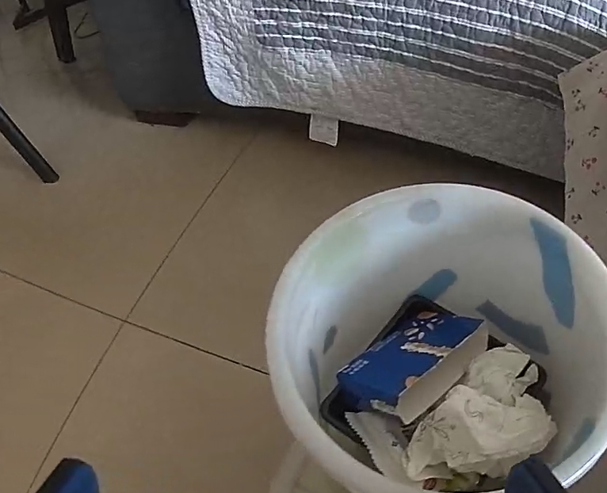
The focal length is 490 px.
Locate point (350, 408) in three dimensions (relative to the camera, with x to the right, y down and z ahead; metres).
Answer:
(0.031, 0.103, 0.300)

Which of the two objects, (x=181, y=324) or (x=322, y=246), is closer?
(x=322, y=246)

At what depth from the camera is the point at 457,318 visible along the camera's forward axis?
1.036 ft

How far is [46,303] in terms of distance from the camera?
25.64 inches

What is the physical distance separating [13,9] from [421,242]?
2.345 m

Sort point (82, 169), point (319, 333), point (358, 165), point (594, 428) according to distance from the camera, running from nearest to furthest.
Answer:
point (594, 428), point (319, 333), point (358, 165), point (82, 169)

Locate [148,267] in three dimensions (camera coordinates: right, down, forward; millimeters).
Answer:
(-220, 26, 672)

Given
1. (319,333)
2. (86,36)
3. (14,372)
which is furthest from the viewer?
(86,36)

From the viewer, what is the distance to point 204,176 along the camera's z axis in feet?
2.569

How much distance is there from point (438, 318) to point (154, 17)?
0.630 m

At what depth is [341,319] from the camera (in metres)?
0.320

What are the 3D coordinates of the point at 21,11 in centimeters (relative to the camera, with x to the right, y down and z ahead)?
(-110.3, -99.7, 156.1)

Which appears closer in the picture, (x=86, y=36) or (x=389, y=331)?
(x=389, y=331)

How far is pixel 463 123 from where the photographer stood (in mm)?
595

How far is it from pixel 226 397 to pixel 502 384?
0.354 m

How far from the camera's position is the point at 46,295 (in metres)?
0.663

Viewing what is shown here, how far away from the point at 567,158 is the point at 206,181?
539mm

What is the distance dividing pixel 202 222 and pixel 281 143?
0.660ft

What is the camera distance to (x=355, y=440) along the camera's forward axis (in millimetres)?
285

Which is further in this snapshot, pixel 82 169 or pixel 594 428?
pixel 82 169

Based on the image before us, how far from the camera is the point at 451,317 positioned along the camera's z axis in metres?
0.323

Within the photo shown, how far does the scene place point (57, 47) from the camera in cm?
116.4

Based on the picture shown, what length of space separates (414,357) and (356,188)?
469mm
